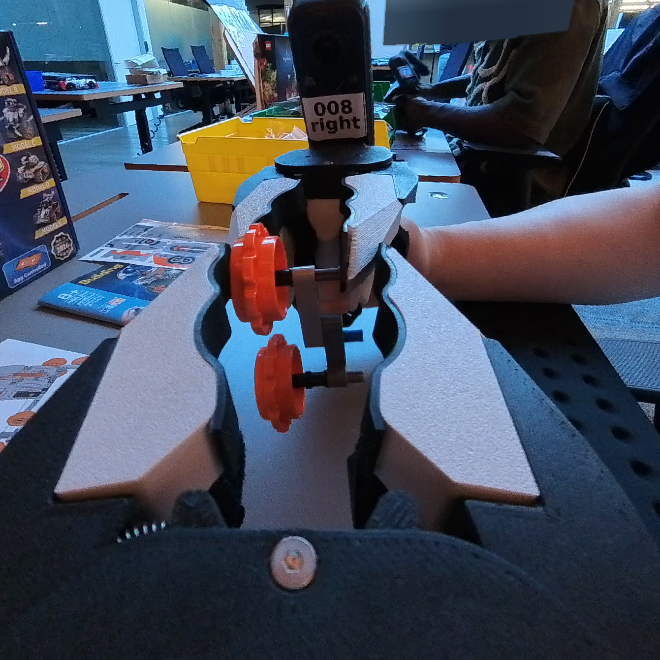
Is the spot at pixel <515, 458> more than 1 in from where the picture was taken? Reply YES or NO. YES
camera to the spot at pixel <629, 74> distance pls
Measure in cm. 93.2
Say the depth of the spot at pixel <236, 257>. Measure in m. 0.127
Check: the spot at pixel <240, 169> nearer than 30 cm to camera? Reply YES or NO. NO
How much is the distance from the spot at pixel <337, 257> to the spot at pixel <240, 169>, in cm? 39.6
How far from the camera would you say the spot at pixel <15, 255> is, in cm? 36.1
